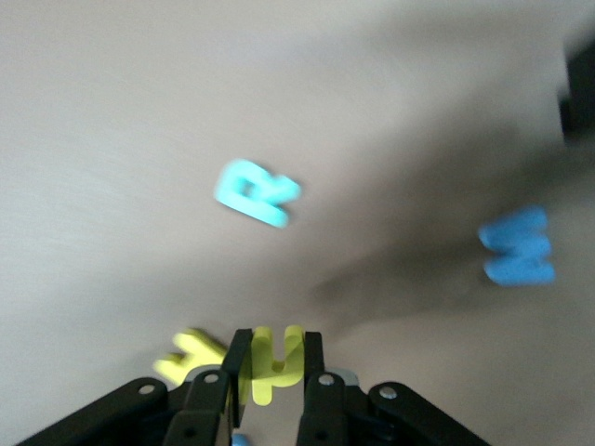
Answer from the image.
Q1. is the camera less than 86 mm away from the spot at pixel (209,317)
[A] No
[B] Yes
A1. A

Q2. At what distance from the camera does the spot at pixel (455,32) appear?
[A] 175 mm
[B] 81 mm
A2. A

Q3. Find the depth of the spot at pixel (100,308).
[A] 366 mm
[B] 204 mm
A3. B

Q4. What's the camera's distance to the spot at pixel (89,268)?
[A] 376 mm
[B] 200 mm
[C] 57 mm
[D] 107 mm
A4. B

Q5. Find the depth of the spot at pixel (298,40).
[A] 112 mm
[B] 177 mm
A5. B

